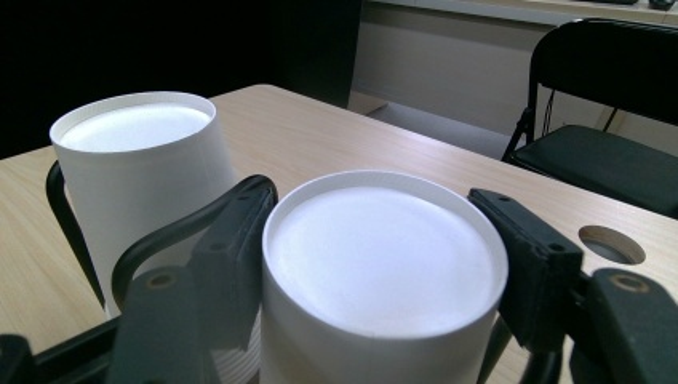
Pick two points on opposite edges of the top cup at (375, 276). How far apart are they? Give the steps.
Physical size ≈ 5.1 cm
Edges: (263, 276), (507, 276)
Apparent size = 507 - 263 = 244 px
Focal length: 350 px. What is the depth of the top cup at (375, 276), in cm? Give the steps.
Depth = focal length · physical size / apparent size = 350 · 5.1 / 244 = 7.3 cm
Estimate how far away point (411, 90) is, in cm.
163.4
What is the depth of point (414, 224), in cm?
8.8
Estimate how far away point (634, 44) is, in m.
0.654
